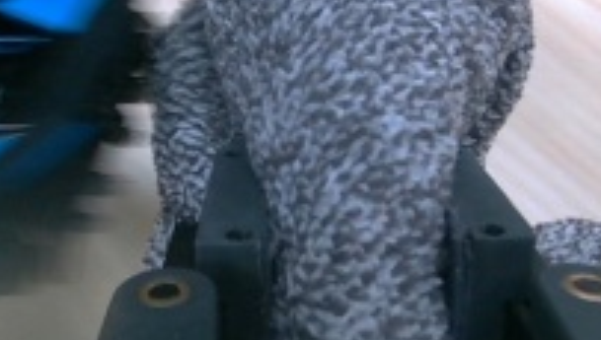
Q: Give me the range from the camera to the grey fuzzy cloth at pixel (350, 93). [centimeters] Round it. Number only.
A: 8
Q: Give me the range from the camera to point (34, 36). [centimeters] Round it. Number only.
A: 12
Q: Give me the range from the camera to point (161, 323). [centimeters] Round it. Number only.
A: 6
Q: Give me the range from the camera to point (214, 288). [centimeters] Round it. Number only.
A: 7
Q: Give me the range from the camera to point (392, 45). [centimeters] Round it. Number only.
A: 8
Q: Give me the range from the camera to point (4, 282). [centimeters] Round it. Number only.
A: 10
